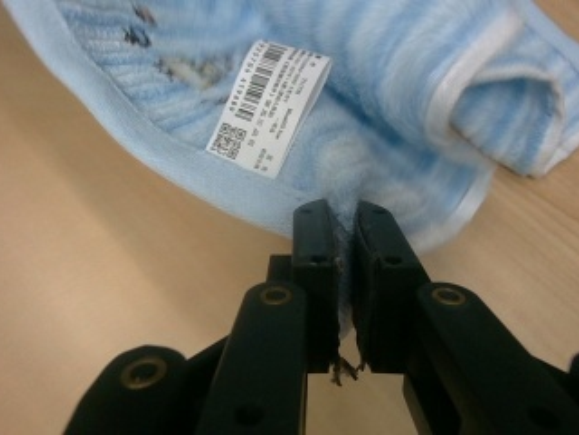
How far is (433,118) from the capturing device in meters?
0.160

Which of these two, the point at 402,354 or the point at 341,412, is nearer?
the point at 402,354

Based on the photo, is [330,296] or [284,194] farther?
[284,194]

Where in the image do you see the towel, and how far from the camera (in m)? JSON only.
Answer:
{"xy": [388, 109], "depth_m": 0.168}

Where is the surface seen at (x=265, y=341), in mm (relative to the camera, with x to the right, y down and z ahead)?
(-4, 19, 61)

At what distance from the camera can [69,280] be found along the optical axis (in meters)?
0.174

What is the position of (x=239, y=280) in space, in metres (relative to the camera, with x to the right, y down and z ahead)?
(-0.022, 0.028, 0.177)

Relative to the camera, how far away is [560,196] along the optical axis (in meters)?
0.191

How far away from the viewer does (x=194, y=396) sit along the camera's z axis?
0.061m

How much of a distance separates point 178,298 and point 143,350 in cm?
11.5

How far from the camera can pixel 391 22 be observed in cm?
16.3

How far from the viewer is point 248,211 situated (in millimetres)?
142

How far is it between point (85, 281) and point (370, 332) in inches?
5.58

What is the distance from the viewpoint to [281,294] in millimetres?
75

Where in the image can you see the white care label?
[272, 104]

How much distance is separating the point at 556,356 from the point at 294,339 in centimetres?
16.8

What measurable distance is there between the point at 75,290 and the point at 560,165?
24.0cm

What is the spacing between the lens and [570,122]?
0.196m

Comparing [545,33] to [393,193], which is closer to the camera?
[393,193]
